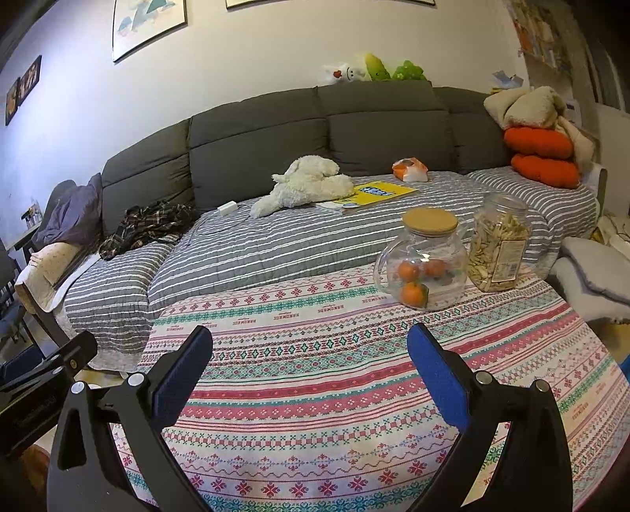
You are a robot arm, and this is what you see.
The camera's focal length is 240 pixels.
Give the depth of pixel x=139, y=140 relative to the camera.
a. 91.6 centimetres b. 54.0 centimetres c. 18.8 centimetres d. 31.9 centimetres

a

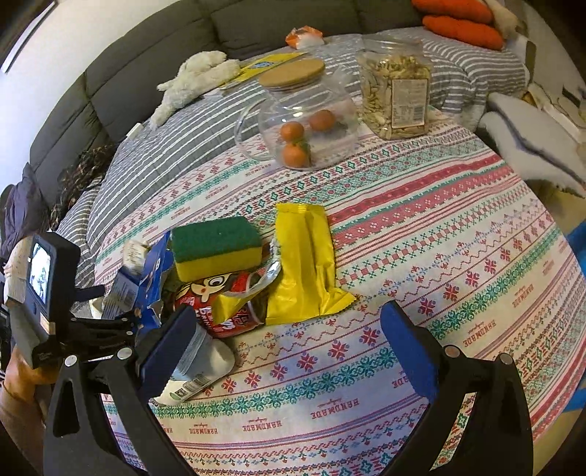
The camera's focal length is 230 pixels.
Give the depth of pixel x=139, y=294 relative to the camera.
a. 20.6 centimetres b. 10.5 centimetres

a

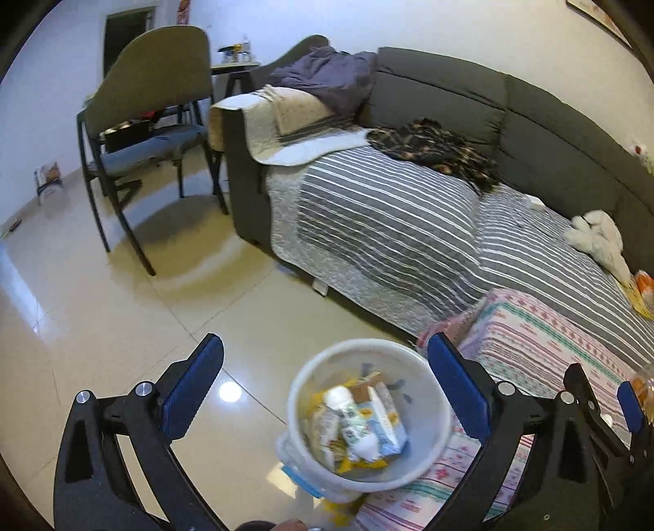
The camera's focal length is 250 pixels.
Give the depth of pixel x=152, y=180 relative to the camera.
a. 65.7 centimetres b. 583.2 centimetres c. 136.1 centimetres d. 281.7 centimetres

c

